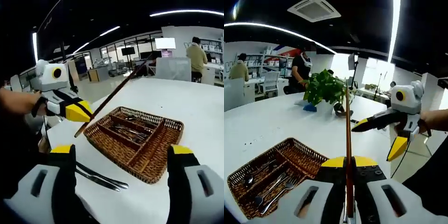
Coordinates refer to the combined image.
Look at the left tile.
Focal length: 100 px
What depth would a depth sensor at the camera report for the wicker tray at 152,159?
27.3 cm
Compute the depth difference, pixel 177,103 minus pixel 68,100.
32.6 cm
Between pixel 64,91 and pixel 114,48, which is nearer the lens?
pixel 64,91
I'd like the distance from the camera to pixel 79,70.
575.0 cm
Straight-line distance, pixel 177,103 to the wicker tray at 152,159?
42.2 cm
